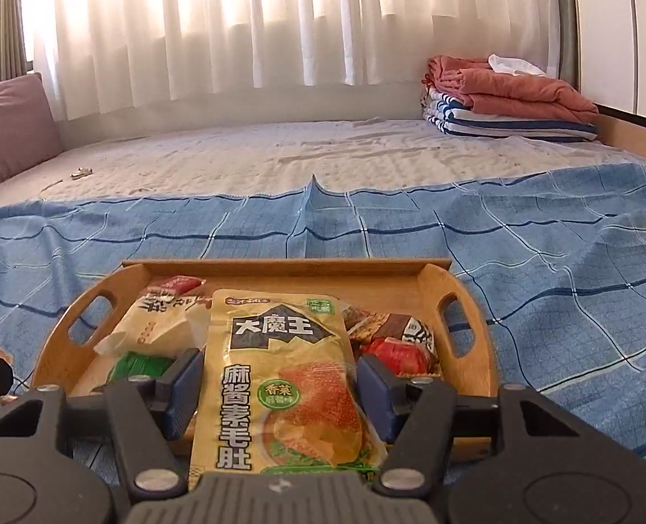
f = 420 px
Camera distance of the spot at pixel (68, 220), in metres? About 0.668 metres
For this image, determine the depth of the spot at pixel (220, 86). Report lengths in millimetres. About 1491 millimetres
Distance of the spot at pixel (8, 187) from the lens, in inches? About 41.9 inches
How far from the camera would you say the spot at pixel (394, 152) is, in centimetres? About 104.3 centimetres
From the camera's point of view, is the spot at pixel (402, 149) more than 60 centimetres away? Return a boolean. True
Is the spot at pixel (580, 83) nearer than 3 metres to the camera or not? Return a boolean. True
